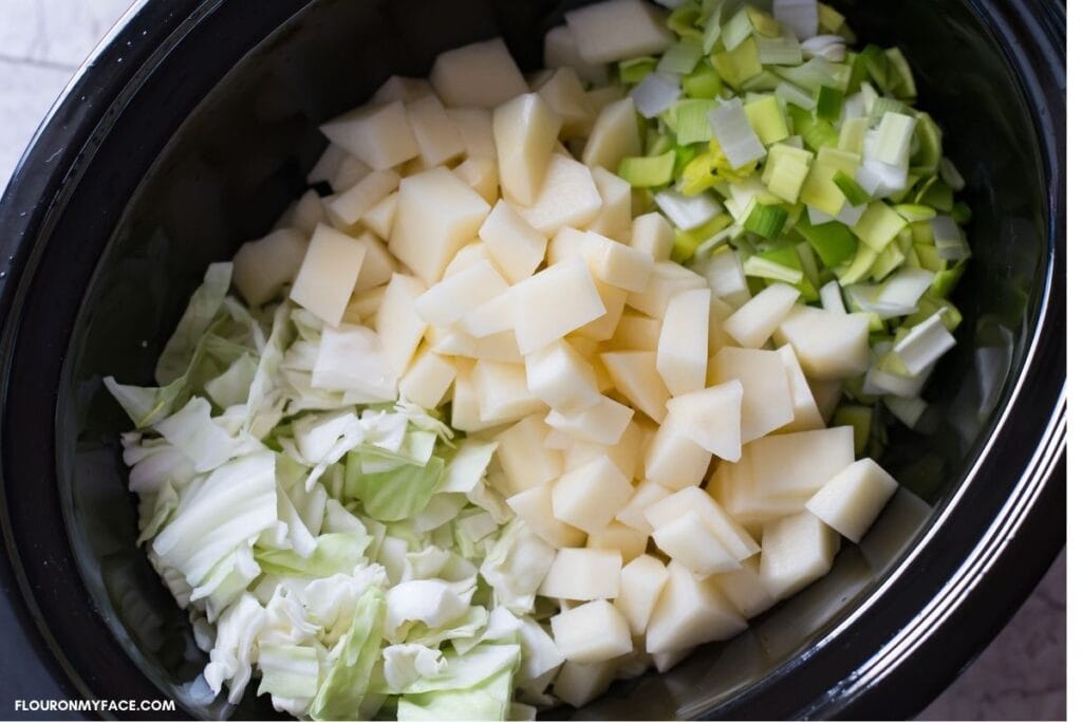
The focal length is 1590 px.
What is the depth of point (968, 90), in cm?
43.3
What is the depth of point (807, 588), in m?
0.432
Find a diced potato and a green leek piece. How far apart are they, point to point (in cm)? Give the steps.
Diced potato: pixel (708, 517), depth ≈ 42.5 cm
Green leek piece: pixel (827, 240), depth ≈ 44.3 cm
Offset across the image ≈ 8.3 cm
Depth offset = 44.3 - 42.5 = 1.8 cm
Distance = sqrt(offset across the image^2 + depth offset^2) = sqrt(8.3^2 + 1.8^2) = 8.5 cm
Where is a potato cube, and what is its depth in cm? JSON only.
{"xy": [434, 221], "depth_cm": 44.0}
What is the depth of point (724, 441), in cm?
42.3
